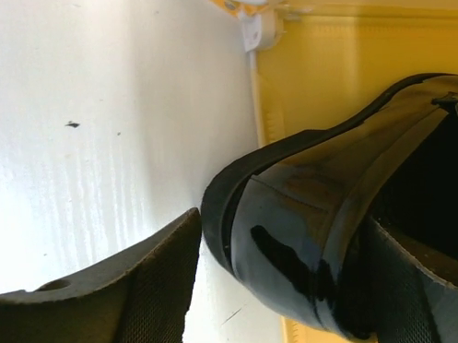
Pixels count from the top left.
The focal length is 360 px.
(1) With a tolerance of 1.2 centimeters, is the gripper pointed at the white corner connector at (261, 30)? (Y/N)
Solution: N
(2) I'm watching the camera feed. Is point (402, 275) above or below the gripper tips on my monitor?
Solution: below
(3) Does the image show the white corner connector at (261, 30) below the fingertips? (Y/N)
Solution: N
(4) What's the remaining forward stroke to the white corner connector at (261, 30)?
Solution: 3.9 inches
